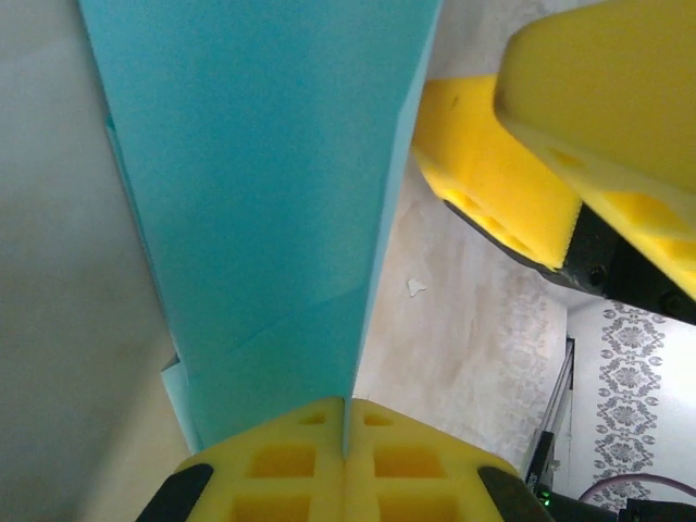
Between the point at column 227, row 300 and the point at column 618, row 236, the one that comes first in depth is the point at column 227, row 300.
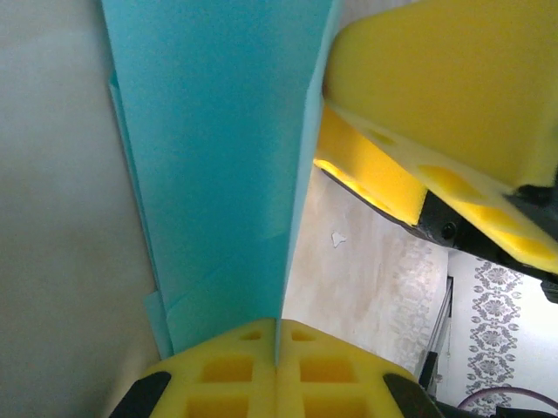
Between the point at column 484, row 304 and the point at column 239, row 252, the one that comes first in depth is the point at column 239, row 252.
